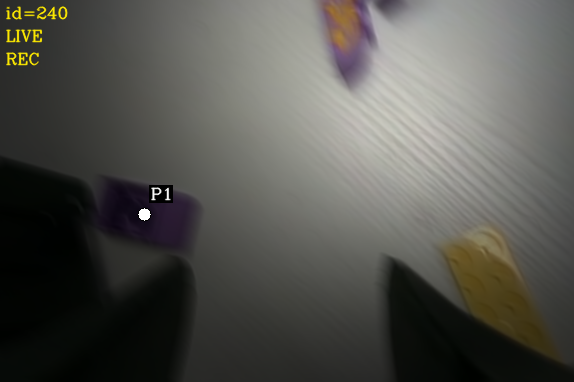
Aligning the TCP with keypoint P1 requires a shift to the left.
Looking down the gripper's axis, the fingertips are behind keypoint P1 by 5 inches.
